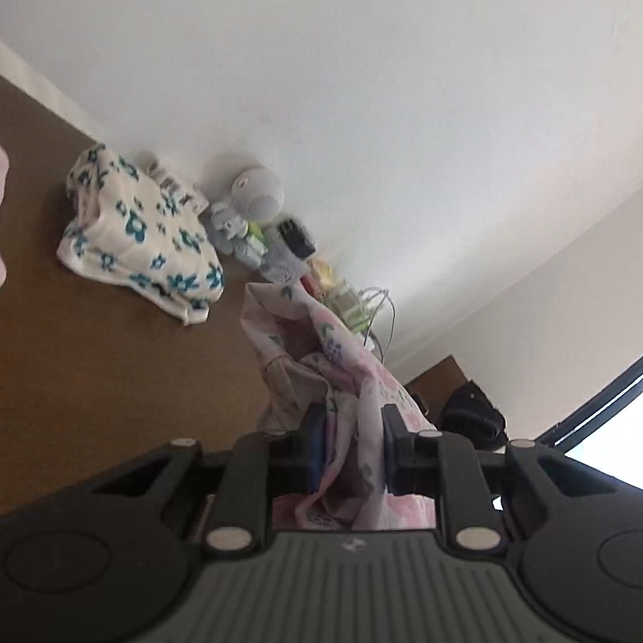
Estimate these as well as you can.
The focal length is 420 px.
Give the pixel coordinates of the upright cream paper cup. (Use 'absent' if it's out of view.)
absent
Point to the brown table, then give the depth in m. (Use 'absent' if it's out of view.)
(70,387), 0.221 metres
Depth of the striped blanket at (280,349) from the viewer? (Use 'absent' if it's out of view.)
absent
Locate the white round speaker with one point. (Use 'absent' if it's out of view.)
(253,187)
